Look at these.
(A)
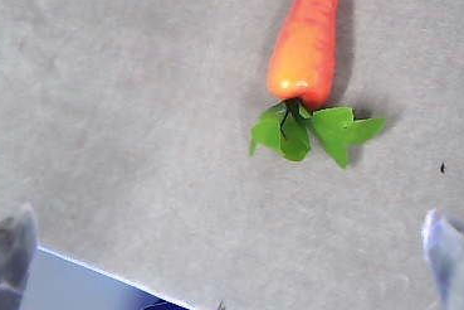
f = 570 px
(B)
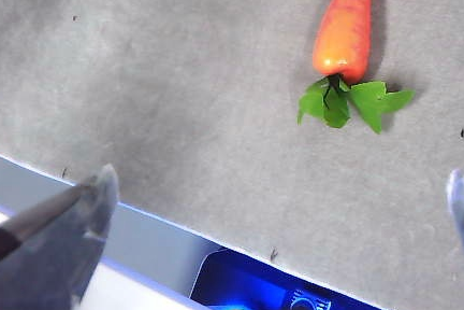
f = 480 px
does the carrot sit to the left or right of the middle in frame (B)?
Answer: Right
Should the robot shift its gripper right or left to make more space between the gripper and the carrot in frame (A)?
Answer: Left
